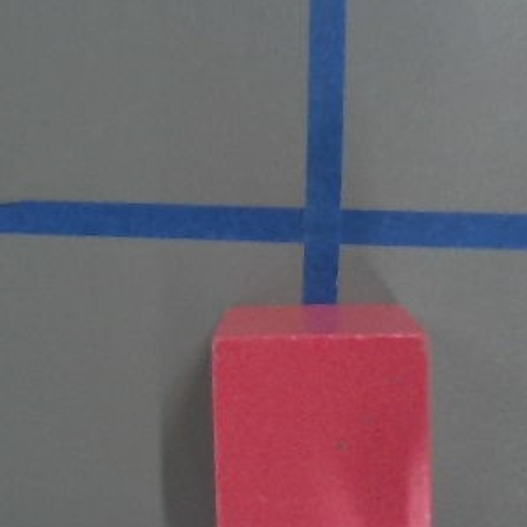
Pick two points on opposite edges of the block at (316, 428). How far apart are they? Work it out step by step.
Real span ≈ 4.9 cm
Edges: (215, 431), (429, 426)
Span in pixels = √((429 - 215)² + (431 - 426)²) = 214 px
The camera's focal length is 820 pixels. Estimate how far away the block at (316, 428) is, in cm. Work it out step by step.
Distance from the camera = focal length × real span / span in pixels = 820 × 4.9 / 214 = 18.8 cm
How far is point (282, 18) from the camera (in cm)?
22.9
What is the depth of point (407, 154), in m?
0.229
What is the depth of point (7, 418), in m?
0.246
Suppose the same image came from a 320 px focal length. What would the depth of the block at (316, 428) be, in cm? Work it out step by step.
Distance from the camera = focal length × real span / span in pixels = 320 × 4.9 / 214 = 7.3 cm
